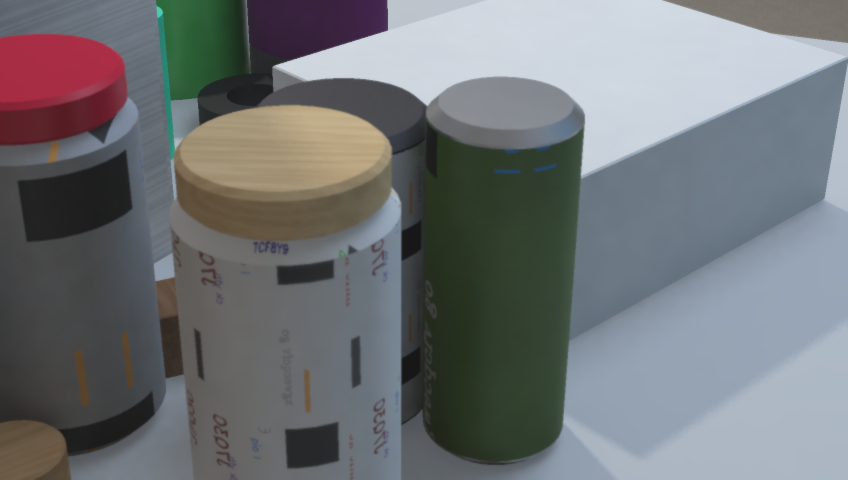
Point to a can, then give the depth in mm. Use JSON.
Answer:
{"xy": [499, 265], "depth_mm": 445}

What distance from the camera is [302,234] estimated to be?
359 mm

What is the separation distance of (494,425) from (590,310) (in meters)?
0.106

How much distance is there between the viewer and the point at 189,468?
487 mm

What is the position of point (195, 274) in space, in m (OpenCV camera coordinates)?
(-0.063, 0.010, 0.372)

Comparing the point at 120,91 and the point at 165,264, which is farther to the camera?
the point at 165,264

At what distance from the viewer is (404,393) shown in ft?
1.634

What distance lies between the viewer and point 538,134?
0.426 metres

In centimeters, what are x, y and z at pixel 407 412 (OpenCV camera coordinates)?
(-0.6, 6.5, 50.4)

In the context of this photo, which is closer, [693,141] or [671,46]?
[693,141]

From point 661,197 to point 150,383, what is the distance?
22.7 centimetres

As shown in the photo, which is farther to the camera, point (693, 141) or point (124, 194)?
point (693, 141)

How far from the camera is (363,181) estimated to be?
363 mm

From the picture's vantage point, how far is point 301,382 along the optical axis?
1.242 feet

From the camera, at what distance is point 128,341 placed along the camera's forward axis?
47.9cm

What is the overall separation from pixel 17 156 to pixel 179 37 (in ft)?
1.148

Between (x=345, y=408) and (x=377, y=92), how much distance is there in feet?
0.454

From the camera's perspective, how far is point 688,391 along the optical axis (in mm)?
532
